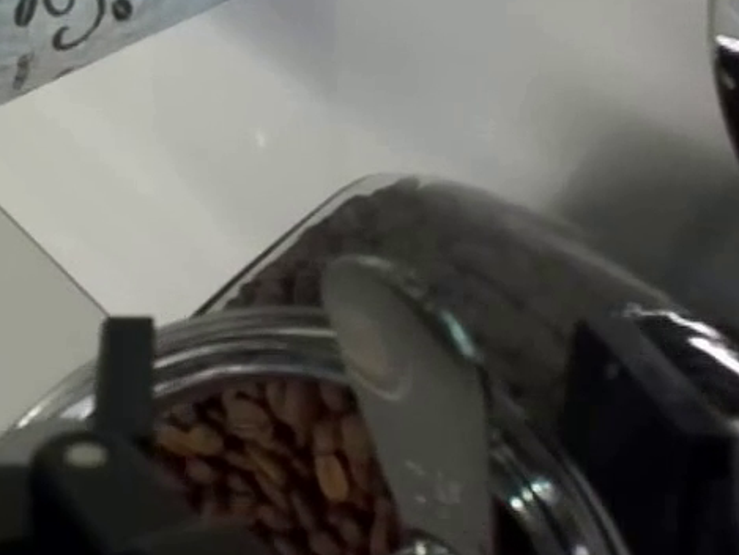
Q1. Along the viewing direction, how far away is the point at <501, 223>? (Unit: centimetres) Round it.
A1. 23 cm.

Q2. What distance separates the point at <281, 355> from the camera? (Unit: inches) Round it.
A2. 8 in or so.

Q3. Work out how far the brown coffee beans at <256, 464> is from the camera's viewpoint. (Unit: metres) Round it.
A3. The camera is 0.21 m from the brown coffee beans at <256, 464>.

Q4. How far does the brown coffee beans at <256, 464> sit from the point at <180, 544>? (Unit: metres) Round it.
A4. ~0.11 m

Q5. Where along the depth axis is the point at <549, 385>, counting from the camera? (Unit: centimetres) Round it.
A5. About 20 cm.

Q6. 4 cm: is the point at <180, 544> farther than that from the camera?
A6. Yes

